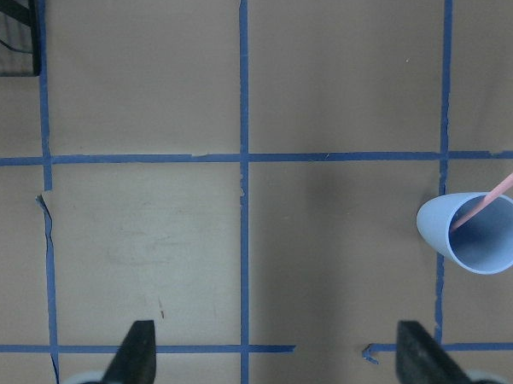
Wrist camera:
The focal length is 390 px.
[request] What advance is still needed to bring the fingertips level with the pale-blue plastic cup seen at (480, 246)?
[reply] 26.4 cm.
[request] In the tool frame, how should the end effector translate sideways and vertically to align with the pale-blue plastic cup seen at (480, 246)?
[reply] Right: 24.6 cm / down: 3.4 cm.
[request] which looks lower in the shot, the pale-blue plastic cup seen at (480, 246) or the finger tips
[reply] The finger tips.
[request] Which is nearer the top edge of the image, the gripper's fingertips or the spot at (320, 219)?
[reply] The spot at (320, 219).
